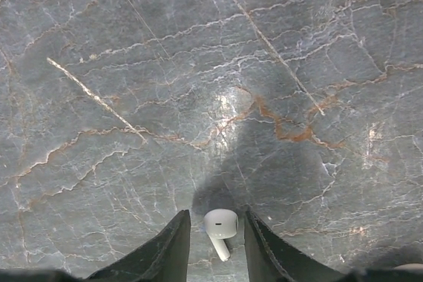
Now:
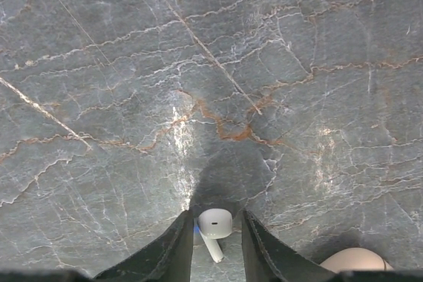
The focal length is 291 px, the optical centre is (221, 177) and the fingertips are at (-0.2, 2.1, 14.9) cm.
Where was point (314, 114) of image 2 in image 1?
[384, 117]
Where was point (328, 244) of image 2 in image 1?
[386, 256]
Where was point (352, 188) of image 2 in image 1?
[421, 200]
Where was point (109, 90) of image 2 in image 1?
[167, 85]
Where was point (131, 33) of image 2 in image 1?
[193, 27]
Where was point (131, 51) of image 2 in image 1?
[192, 46]
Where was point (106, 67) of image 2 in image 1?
[166, 62]
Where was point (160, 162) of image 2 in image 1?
[214, 160]
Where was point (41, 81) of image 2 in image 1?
[102, 74]
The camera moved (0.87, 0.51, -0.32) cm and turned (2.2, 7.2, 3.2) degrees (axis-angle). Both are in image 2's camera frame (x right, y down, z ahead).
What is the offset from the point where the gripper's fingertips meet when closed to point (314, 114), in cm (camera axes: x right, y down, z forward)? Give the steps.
In image 1: (384, 117)
Lens distortion: small
With the camera's turn undone = (384, 117) rotated by (-2.2, -7.2, -3.2) degrees = (335, 124)
Parallax in x = 335 - 314 = 21 px
Pixels from centre = 335 - 221 = 114 px
Depth = (focal length * move right - pixels from centre * move ahead) / parallax = (291 * 0.87 - 114 * (-0.32)) / 21 = (253.17 - (-36.48)) / 21 = 289.65 / 21 = 13.8 cm
Right of the camera = (x - centre x) * depth / focal length = (314 - 221) * 13.8 / 291 = 4.4 cm
Down from the camera = (y - centre y) * depth / focal length = (114 - 177) * 13.8 / 291 = -3.0 cm
From the fingertips = (right, down, depth) - fingertips = (4.4, -3.0, 13.8) - (-0.2, 2.1, 14.9) = (4.6, -5.1, -1.1) cm
Would the fingertips close on that exact spot? no
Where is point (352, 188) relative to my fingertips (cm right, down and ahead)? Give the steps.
In image 1: (421, 200)
Lens distortion: small
With the camera's turn undone = (421, 200) rotated by (-2.2, -7.2, -3.2) degrees = (373, 200)
Parallax in x = 373 - 352 = 21 px
Pixels from centre = 373 - 221 = 152 px
Depth = (focal length * move right - pixels from centre * move ahead) / parallax = (291 * 0.87 - 152 * (-0.32)) / 21 = (253.17 - (-48.64)) / 21 = 301.81 / 21 = 14.4 cm
Right of the camera = (x - centre x) * depth / focal length = (352 - 221) * 14.4 / 291 = 6.5 cm
Down from the camera = (y - centre y) * depth / focal length = (188 - 177) * 14.4 / 291 = 0.5 cm
From the fingertips = (right, down, depth) - fingertips = (6.5, 0.5, 14.4) - (-0.2, 2.1, 14.9) = (6.7, -1.6, -0.5) cm
Would the fingertips close on that exact spot? no
